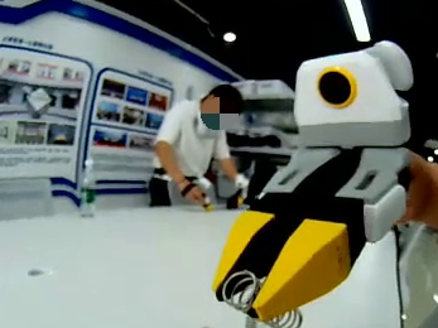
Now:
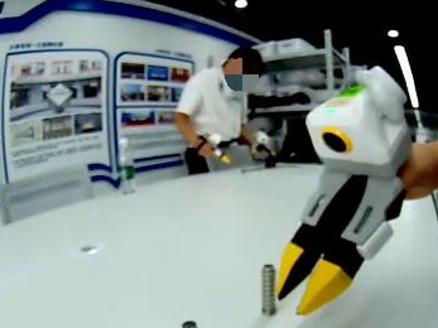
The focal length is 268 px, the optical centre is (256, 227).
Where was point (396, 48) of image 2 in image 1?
hidden
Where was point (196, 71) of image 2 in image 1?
[174, 100]
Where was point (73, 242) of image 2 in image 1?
[25, 261]
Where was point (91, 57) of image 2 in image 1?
[76, 67]
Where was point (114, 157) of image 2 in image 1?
[80, 174]
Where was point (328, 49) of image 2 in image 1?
hidden
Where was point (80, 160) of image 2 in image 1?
[46, 172]
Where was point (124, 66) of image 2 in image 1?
[105, 82]
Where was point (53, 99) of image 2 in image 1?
[32, 102]
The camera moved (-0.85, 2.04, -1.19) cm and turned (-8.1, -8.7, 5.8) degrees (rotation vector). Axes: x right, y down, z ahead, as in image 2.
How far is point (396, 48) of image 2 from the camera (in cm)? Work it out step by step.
Match in image 1: hidden, so can't triangulate
Estimated depth ≈ 358.3 cm
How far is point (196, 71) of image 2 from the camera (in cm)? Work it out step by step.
Match in image 1: (174, 100)
Lens distortion: too large to triangulate
Estimated depth ≈ 255.3 cm
